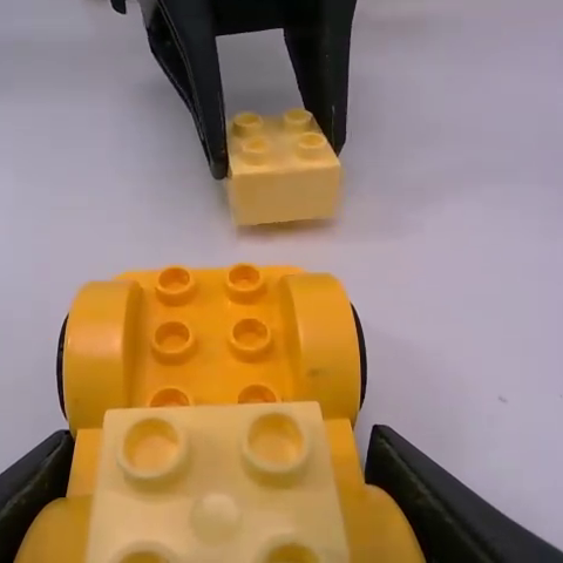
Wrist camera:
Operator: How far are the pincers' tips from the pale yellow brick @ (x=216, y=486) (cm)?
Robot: Roughly 3 centimeters.
